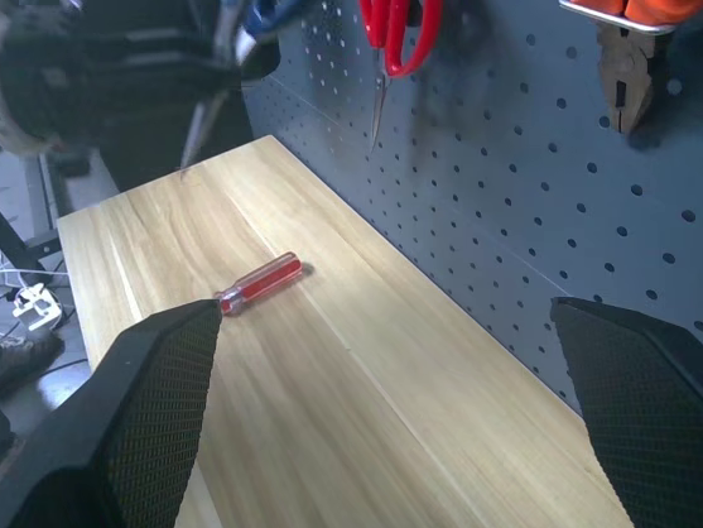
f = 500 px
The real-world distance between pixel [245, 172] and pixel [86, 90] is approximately 14.9 inches.
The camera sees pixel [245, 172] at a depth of 23.9 inches.
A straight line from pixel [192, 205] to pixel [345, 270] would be 8.7 inches long.
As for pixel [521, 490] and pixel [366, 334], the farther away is pixel [366, 334].
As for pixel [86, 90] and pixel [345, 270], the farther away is pixel [345, 270].
